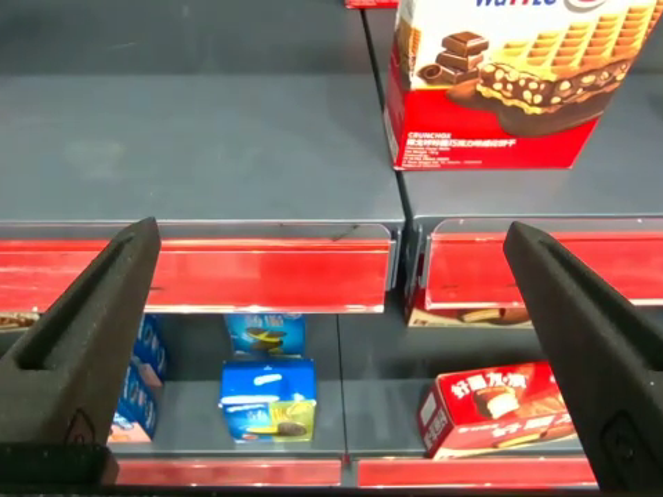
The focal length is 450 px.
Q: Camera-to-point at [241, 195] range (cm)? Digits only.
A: 23.0
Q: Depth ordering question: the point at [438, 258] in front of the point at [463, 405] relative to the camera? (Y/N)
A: Y
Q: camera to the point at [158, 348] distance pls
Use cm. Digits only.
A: 56.0
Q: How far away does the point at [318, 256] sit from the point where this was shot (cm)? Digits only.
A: 21.8
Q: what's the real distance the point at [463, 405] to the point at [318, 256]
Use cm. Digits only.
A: 33.0
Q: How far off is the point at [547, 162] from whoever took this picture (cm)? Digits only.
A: 24.4
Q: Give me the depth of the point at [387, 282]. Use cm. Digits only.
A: 22.9
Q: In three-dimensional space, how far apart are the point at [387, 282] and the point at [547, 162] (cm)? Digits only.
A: 10.7
